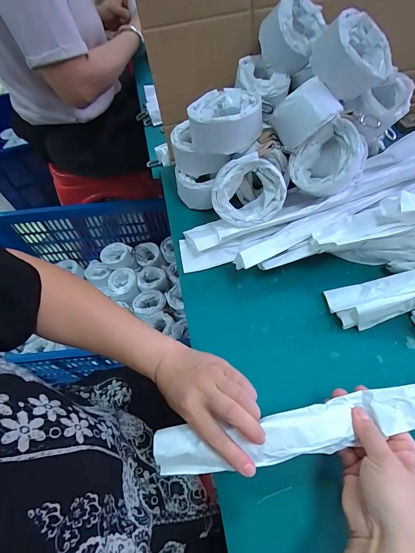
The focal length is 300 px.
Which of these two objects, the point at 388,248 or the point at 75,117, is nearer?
the point at 388,248

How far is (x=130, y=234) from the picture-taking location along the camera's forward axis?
109.4 cm

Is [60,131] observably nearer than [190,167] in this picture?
No

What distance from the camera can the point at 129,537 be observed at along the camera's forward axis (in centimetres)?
22.5

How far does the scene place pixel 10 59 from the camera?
2.268 ft

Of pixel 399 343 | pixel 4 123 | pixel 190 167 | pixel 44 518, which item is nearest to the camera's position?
pixel 44 518

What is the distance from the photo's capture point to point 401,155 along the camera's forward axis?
1.624 ft

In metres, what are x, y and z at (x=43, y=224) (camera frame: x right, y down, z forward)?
(-0.556, -0.177, 1.028)

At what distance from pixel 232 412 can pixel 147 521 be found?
0.361 feet

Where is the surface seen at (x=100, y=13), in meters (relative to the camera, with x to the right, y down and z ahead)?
(-0.277, -0.686, 0.775)

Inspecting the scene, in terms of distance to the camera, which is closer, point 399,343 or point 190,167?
point 399,343

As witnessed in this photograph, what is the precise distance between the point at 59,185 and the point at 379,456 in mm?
1067

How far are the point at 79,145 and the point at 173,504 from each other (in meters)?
0.77

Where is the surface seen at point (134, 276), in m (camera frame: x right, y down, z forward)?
(-0.257, -0.002, 1.071)

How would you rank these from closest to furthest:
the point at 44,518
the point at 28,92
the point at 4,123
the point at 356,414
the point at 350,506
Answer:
the point at 44,518, the point at 350,506, the point at 356,414, the point at 28,92, the point at 4,123

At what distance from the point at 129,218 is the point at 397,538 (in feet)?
3.19

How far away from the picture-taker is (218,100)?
1.344 ft

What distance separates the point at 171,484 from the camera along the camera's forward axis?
38.9 centimetres

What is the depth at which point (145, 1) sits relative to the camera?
35.9 centimetres

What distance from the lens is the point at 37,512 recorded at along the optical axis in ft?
0.58

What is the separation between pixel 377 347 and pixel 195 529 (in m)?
0.32

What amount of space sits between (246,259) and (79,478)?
270mm

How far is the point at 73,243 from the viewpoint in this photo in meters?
1.12
